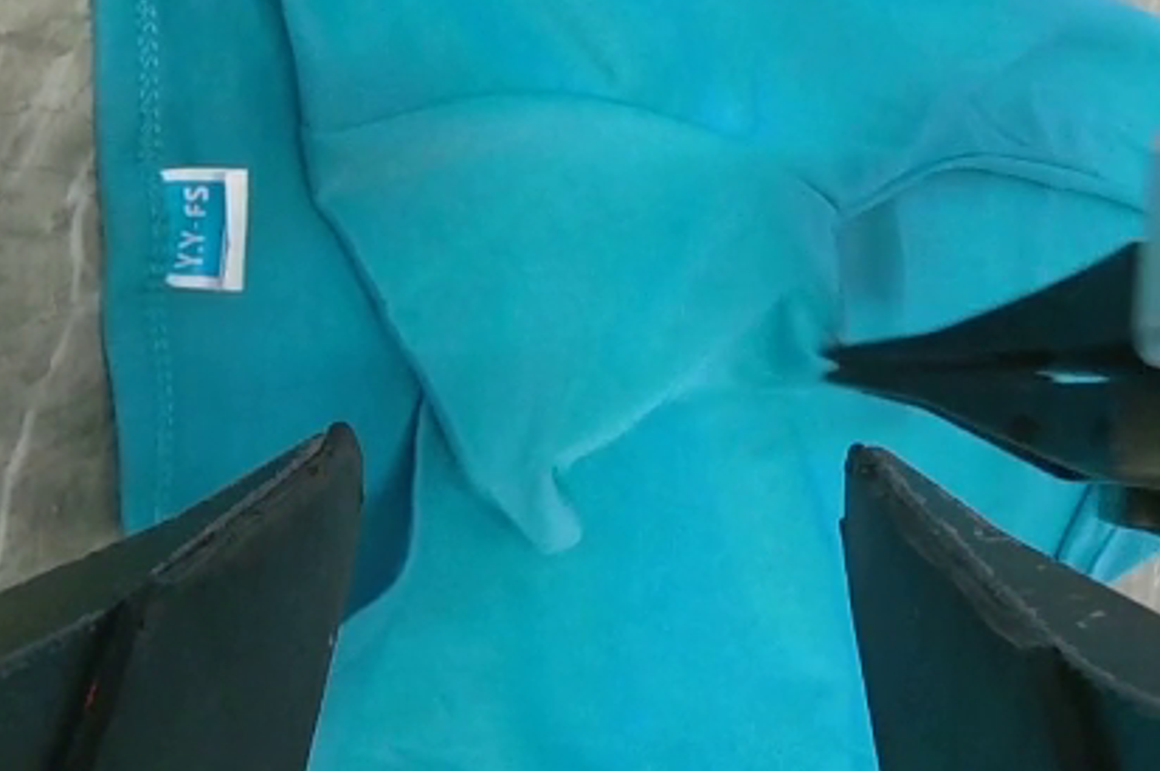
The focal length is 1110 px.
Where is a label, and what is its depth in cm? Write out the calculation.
Location: (206, 198)
Opposite edges: (204, 170), (204, 288)
Size in the image = 288 − 170 = 118 px
Physical size ≈ 2.5 cm
Distance from the camera = focal length × physical size ÷ size in the image = 1110 × 2.5 ÷ 118 = 23.5 cm
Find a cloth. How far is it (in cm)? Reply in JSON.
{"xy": [587, 122], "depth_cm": 28.2}
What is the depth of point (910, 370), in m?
0.30
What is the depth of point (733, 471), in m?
0.37
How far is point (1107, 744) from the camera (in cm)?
6.5
